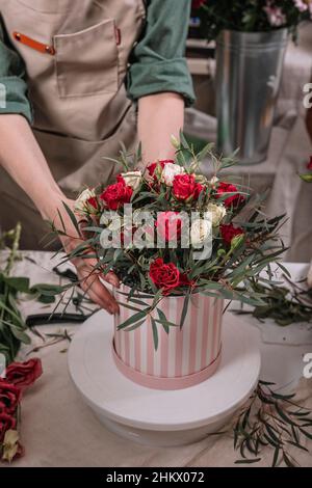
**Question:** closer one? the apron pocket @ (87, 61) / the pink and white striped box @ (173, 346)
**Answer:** the pink and white striped box

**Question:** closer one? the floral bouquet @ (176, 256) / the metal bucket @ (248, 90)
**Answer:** the floral bouquet

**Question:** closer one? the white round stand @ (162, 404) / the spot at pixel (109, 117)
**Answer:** the white round stand @ (162, 404)

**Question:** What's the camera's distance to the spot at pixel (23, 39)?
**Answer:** 175.3 cm

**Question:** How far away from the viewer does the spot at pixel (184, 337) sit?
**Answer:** 137.4 cm

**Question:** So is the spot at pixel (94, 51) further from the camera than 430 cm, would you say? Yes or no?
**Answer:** no

